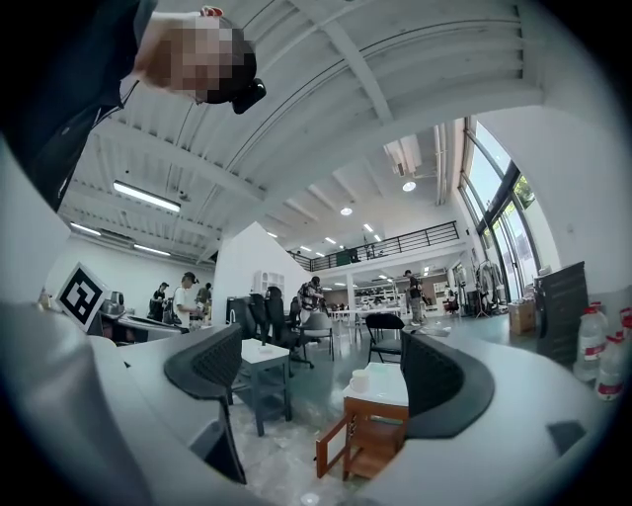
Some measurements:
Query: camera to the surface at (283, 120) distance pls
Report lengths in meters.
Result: Somewhere near 1.149 m.
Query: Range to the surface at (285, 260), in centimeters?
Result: Close to 503.4 cm.
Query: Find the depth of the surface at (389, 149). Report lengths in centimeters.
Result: About 372.8 cm from the camera.
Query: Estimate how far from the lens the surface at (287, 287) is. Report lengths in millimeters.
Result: Roughly 4749 mm.
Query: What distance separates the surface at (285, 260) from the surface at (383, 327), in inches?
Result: 161.2 in or so.
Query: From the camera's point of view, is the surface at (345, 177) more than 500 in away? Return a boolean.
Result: False
